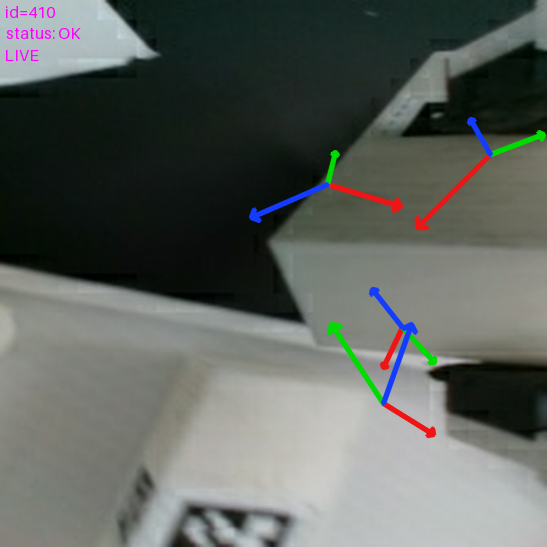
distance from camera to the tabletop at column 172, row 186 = 15.9 centimeters
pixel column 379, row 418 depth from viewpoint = 16.0 centimeters
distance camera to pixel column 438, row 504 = 16.1 centimeters
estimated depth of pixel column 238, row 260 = 16.0 centimeters
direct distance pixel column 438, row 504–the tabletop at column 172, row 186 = 14.5 centimeters
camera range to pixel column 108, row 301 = 12.3 centimeters
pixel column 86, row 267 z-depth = 15.2 centimeters
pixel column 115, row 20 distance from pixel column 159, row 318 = 12.3 centimeters
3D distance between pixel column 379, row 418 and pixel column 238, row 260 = 7.4 centimeters
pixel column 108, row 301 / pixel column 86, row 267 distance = 3.3 centimeters
